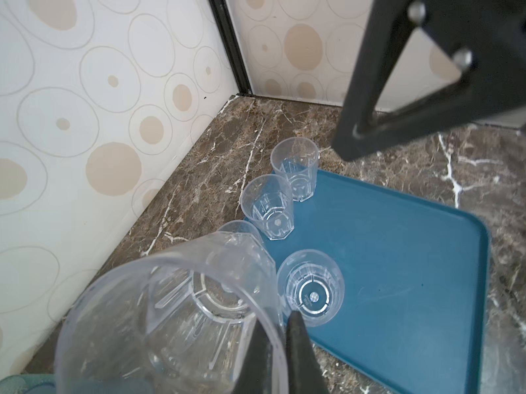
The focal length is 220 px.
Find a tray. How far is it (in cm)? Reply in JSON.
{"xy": [407, 247], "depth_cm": 35.5}
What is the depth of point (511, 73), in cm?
6.6
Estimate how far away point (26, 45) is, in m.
0.313
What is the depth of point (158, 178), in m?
0.548
